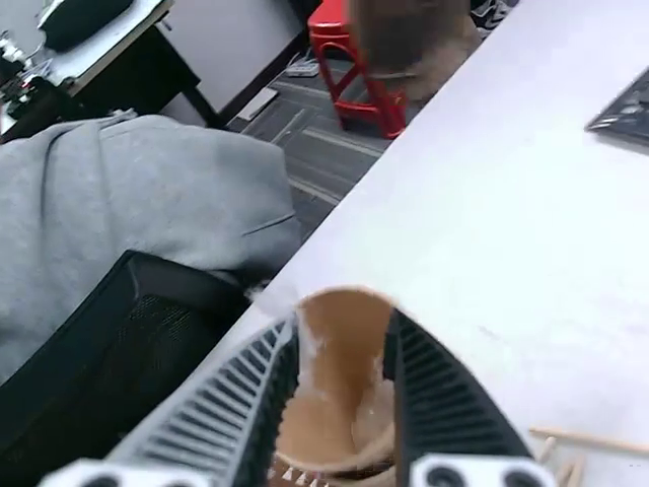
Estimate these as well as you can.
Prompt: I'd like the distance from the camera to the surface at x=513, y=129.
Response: 47.8 cm

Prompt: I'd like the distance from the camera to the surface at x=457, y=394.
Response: 9.8 cm

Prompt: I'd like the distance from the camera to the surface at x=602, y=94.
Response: 45.2 cm

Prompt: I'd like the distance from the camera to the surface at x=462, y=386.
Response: 10.0 cm

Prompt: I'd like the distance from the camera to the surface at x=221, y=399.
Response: 9.6 cm

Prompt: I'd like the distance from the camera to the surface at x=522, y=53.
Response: 53.4 cm

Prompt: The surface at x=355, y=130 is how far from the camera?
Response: 195.6 cm

